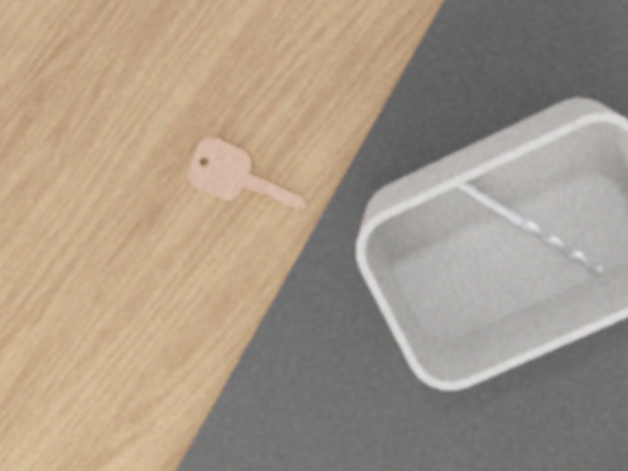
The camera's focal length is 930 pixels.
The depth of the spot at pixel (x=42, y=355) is 42.9 cm.
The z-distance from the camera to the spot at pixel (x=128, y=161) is 40.2 cm.
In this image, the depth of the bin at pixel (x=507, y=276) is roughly 38.9 cm.
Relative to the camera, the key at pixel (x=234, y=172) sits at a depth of 39.4 cm.
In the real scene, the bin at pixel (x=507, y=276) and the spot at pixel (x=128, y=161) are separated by 16.8 cm, point to point.
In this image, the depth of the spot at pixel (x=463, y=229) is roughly 38.6 cm.
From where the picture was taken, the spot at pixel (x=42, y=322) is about 42.5 cm away.
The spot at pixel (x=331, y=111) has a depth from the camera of 38.6 cm.
